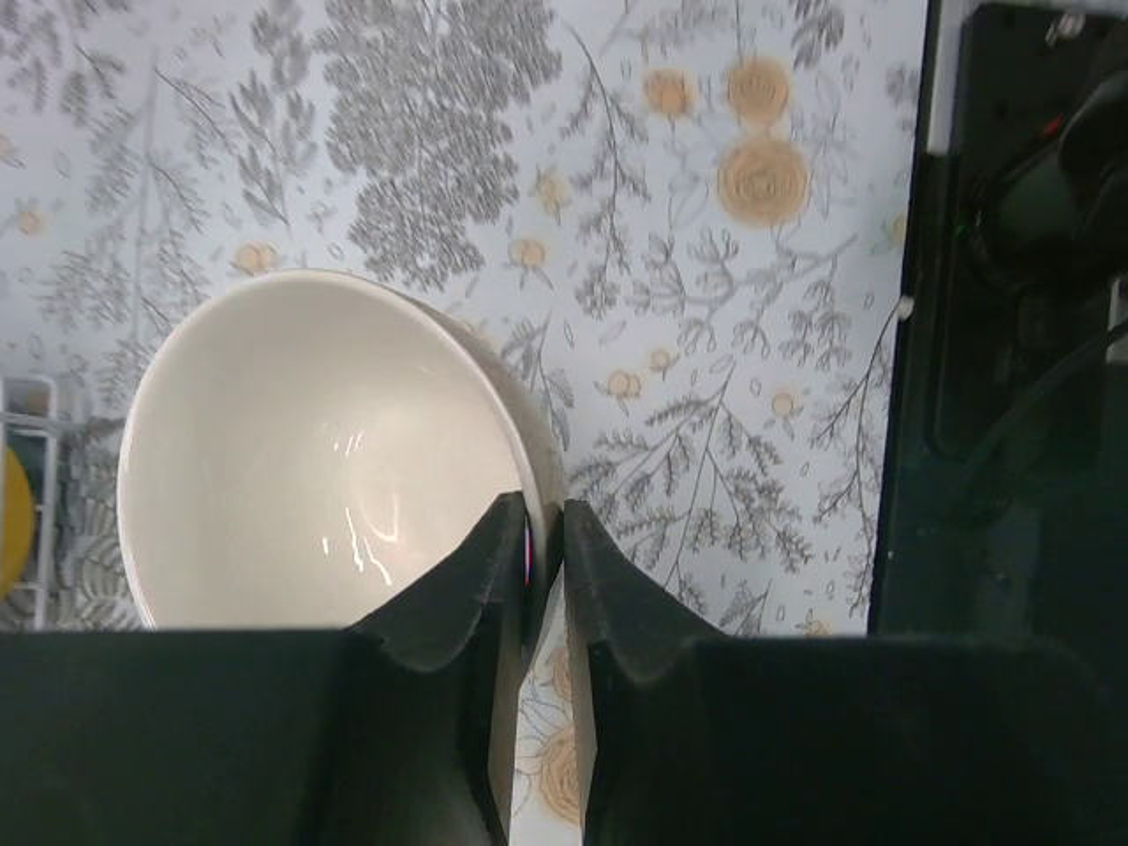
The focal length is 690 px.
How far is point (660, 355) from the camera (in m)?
0.292
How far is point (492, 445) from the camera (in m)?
0.193
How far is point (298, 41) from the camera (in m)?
0.299
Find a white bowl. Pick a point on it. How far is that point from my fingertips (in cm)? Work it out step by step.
Where the fingertips would meet: pixel (543, 513), depth ≈ 14.9 cm
White bowl: pixel (323, 432), depth ≈ 19.6 cm
Forward = object depth - fingertip depth = 19.6 - 14.9 = 4.7 cm
Right of the fingertips ≈ -6.3 cm
Down from the fingertips ≈ -1.7 cm
Straight-line distance = sqrt(forward^2 + right^2 + down^2) = sqrt(4.7^2 + (-6.3)^2 + (-1.7)^2) = 8.0 cm
